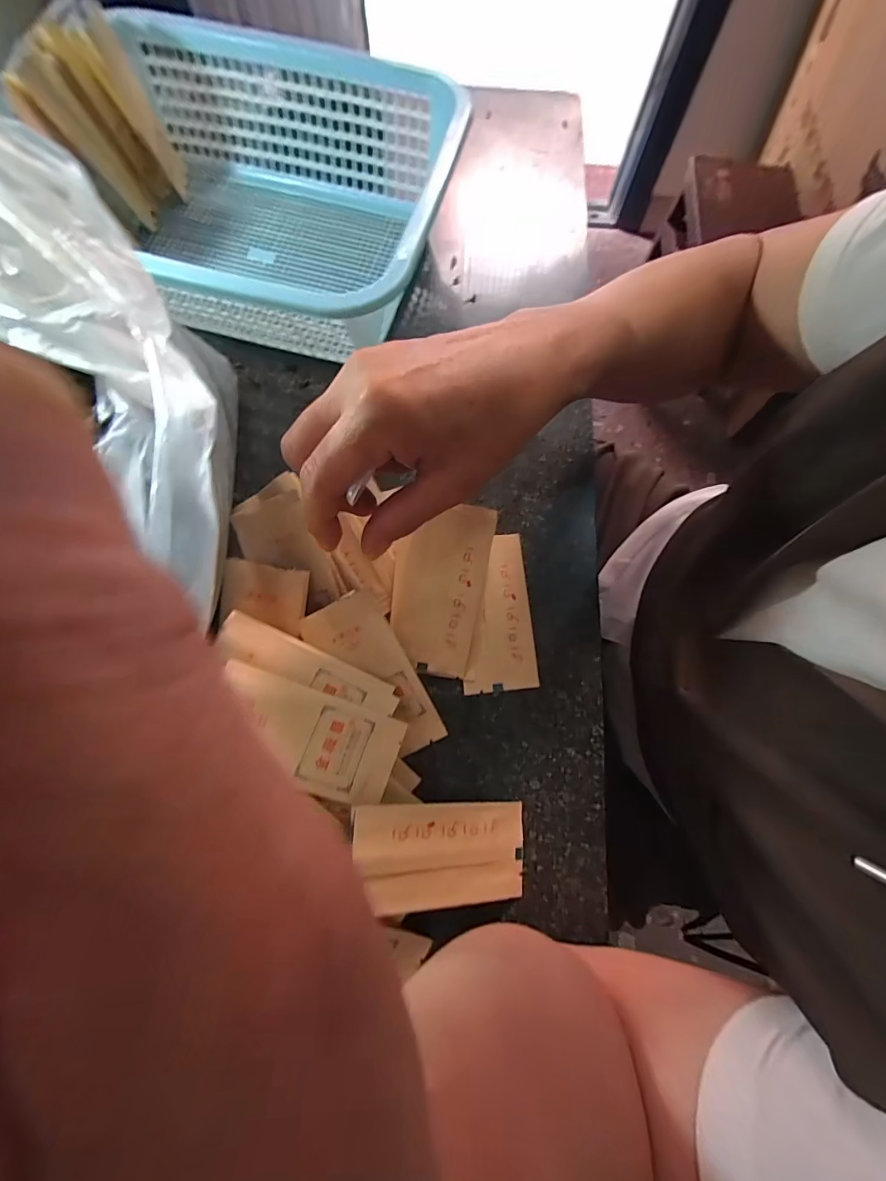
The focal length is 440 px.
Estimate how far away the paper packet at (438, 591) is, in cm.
28.8
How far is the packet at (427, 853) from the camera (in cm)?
25.1
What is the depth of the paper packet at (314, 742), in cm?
24.7
